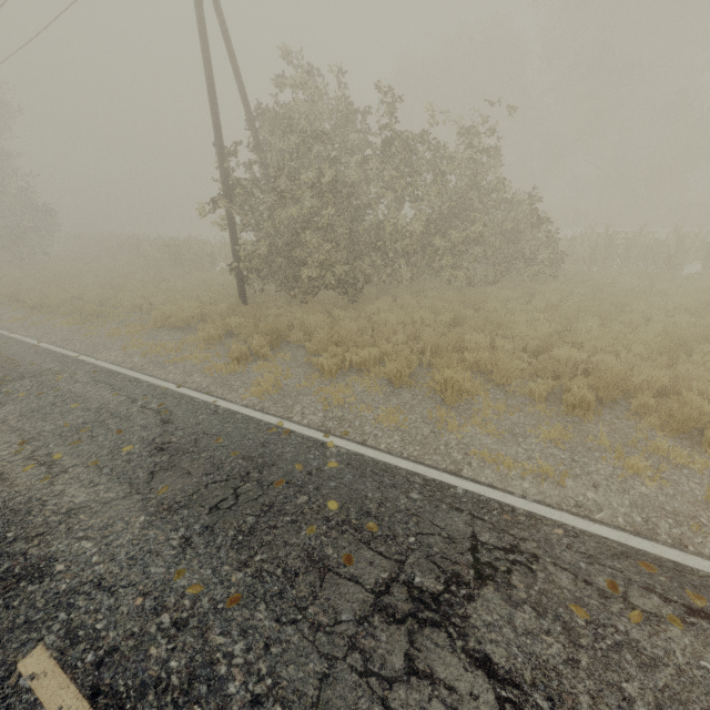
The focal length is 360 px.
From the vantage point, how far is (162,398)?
696 centimetres

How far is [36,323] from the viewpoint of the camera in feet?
41.9

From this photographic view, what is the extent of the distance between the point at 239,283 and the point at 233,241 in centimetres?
137

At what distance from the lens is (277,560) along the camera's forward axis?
3633 mm

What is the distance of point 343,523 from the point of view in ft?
13.2

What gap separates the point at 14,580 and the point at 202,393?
391cm

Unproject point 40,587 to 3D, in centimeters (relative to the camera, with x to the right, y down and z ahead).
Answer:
(-310, 229, 350)

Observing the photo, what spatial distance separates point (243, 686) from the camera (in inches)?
106

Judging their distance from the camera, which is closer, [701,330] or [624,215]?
[701,330]

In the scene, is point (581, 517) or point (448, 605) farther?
point (581, 517)

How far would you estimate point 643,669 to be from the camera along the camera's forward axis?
2.68 m

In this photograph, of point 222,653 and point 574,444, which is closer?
point 222,653

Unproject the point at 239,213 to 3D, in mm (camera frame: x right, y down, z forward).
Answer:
(-3623, -4420, 11094)

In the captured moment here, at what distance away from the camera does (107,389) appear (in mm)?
7402

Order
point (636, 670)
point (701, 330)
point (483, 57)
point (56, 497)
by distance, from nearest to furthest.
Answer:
point (636, 670), point (56, 497), point (701, 330), point (483, 57)

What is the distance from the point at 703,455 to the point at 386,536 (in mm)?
4710

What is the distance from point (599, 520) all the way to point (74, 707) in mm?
5111

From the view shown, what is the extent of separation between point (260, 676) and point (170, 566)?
1.49 meters

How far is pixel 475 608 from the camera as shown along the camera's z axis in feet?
10.3

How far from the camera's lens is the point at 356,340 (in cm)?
888

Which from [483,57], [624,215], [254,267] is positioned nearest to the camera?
[254,267]
